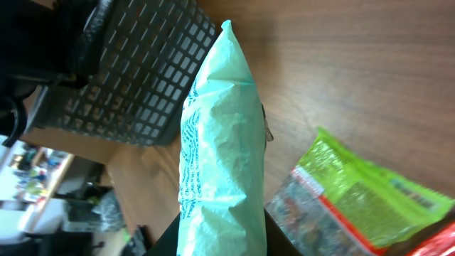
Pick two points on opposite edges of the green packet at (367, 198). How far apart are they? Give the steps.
Actual span ~ 6.6 cm
Opposite edges: (353, 225), (384, 168)
Apparent span = sqrt((384 - 353)**2 + (225 - 168)**2) = 65 px
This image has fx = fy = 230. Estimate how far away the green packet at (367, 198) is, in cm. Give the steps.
Distance = focal length * actual span / apparent span = 230 * 6.6 / 65 = 23.4 cm
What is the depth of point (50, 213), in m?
2.549
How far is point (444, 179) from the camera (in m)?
0.218
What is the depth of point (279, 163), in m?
0.347
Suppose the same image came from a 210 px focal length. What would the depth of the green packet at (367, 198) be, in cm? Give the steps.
Distance = focal length * actual span / apparent span = 210 * 6.6 / 65 = 21.3 cm
